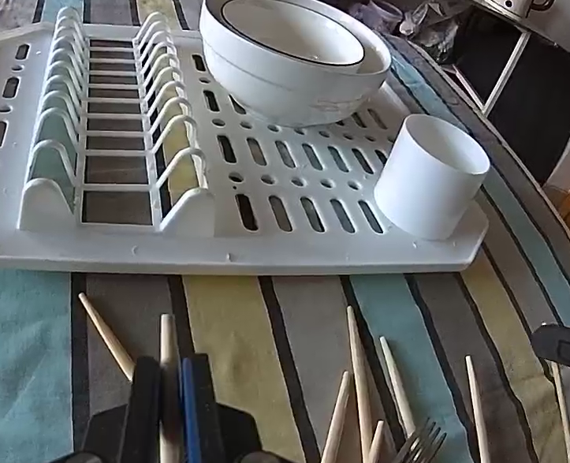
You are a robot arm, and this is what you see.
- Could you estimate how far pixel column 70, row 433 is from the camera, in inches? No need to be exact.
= 7
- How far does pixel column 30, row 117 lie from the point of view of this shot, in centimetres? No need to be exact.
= 29
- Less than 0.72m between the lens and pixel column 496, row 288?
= Yes.
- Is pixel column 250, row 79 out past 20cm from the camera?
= Yes.
